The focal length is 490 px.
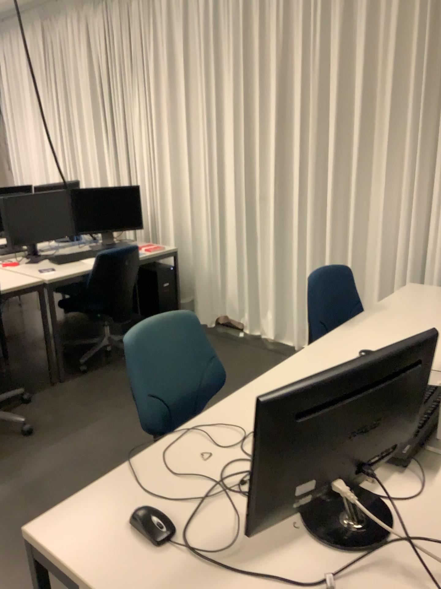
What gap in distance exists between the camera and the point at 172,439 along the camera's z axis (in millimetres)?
1376

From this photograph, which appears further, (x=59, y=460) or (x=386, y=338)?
(x=59, y=460)

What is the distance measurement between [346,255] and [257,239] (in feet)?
2.44

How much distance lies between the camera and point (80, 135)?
15.6 feet

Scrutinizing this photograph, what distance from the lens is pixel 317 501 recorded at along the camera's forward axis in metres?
1.07

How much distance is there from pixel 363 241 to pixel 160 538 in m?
2.56

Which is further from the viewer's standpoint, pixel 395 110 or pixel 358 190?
pixel 358 190

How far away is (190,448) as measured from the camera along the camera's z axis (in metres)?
1.34

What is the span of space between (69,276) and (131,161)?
154 cm

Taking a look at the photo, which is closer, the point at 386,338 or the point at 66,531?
the point at 66,531

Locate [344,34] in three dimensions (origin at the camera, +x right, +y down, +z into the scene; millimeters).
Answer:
(756, -1531, 2980)

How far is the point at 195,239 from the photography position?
418 centimetres

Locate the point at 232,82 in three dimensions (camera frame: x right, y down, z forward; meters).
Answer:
(0.09, -1.48, 3.55)

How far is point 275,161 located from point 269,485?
2883mm

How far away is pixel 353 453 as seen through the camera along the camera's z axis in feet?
3.35

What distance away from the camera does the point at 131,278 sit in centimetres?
351

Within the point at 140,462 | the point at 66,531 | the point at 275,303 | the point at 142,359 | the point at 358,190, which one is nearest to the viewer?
the point at 66,531

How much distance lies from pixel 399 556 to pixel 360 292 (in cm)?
246

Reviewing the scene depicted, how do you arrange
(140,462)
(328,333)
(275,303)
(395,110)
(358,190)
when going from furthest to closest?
1. (275,303)
2. (358,190)
3. (395,110)
4. (328,333)
5. (140,462)

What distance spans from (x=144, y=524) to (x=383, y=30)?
2877 millimetres

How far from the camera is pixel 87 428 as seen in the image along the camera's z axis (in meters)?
2.79

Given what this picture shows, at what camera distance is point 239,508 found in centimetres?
111

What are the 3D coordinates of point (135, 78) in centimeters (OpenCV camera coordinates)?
(-71, -177, 416)
